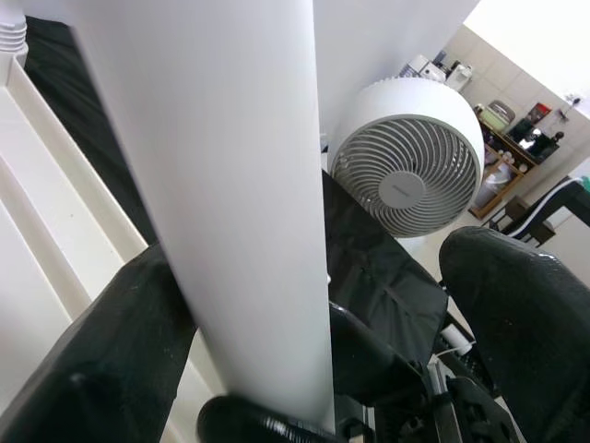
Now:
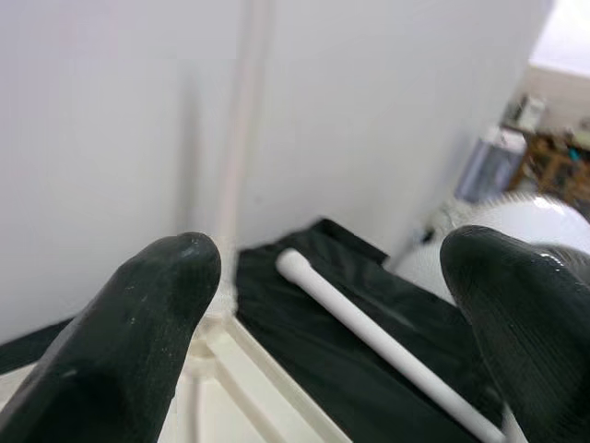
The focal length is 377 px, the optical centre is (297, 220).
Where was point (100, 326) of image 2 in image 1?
on the gripper
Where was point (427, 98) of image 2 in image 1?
out of view
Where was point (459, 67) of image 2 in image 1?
out of view
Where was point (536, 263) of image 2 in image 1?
on the gripper
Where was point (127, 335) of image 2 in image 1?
on the gripper
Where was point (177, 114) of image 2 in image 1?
out of view
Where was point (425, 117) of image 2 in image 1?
out of view
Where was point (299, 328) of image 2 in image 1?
[88, 113]
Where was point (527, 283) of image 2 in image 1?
on the gripper
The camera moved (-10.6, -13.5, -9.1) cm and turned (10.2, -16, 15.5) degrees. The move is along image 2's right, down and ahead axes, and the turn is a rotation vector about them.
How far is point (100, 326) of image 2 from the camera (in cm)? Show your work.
Match in image 1: it moves with the camera, so can't triangulate
Estimated depth ≈ 6.1 cm
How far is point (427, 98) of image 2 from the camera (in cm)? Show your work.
Match in image 1: out of view, so can't triangulate
Estimated depth ≈ 80.9 cm
